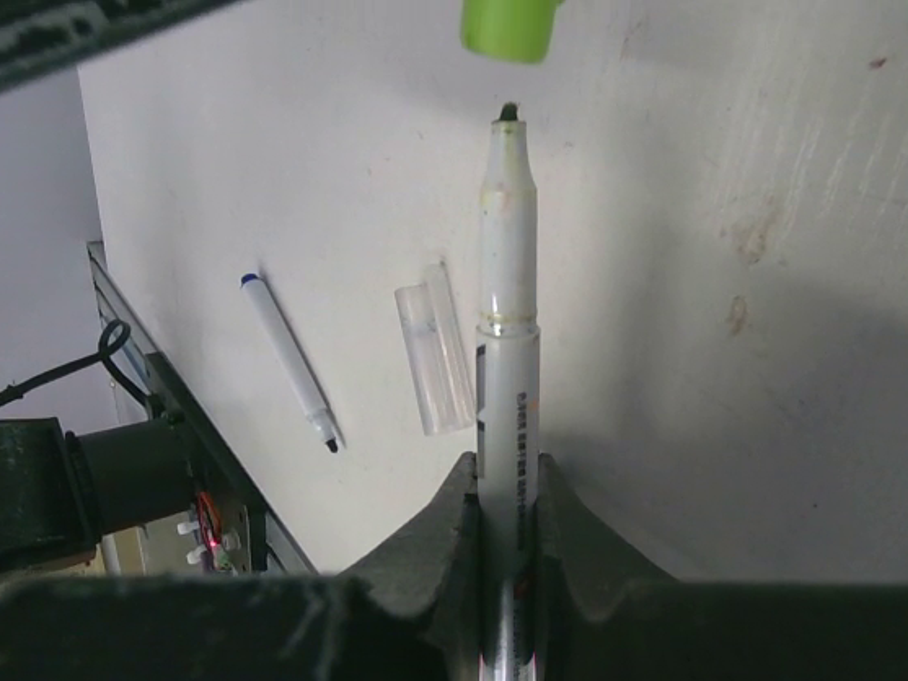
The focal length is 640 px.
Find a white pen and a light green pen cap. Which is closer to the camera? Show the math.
White pen: pixel (315, 411), depth ≈ 23.7 cm
Light green pen cap: pixel (504, 28), depth ≈ 7.2 cm
Depths: 7.2 < 23.7
Answer: light green pen cap
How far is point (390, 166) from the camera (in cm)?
17.4
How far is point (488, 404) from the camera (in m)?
0.100
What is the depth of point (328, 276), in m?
0.217
